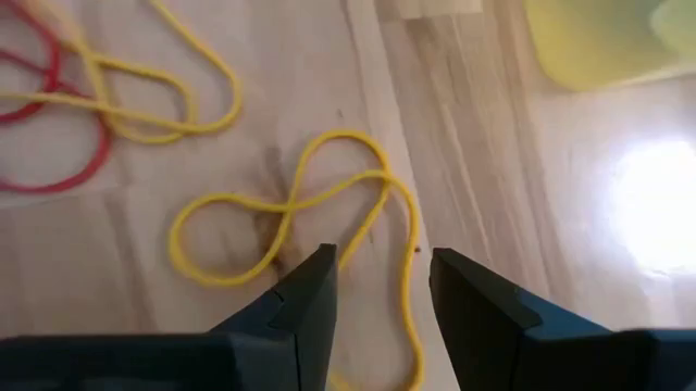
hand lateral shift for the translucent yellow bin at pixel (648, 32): 111 millimetres right
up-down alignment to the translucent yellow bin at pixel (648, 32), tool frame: 69 millimetres up
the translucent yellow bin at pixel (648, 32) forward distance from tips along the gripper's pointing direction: 65 millimetres
